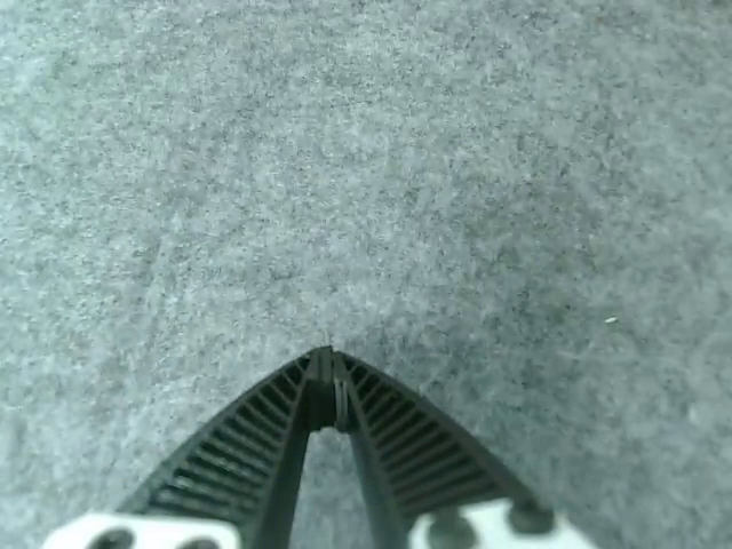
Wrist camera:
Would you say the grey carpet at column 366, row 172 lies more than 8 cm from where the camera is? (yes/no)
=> Yes.
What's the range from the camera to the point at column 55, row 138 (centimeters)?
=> 18.1 cm.
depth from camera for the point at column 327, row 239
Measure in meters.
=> 0.174 m.
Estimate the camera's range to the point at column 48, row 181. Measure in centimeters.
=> 17.6 cm.
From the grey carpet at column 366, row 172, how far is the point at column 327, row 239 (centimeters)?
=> 2.9 cm.
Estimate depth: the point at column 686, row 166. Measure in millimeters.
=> 190 mm.
